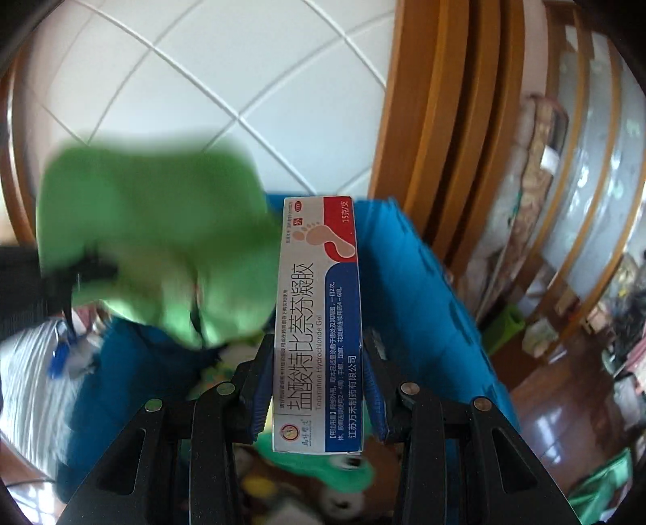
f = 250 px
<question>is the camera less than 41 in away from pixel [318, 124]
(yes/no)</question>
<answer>yes</answer>
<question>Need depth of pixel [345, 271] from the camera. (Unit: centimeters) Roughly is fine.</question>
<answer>12 cm</answer>
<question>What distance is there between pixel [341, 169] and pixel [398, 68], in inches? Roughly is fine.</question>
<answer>15 in</answer>
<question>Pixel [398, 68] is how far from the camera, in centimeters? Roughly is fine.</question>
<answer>47 cm</answer>
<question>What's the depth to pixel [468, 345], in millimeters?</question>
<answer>211 mm</answer>
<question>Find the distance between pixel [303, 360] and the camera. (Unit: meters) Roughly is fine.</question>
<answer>0.10 m</answer>
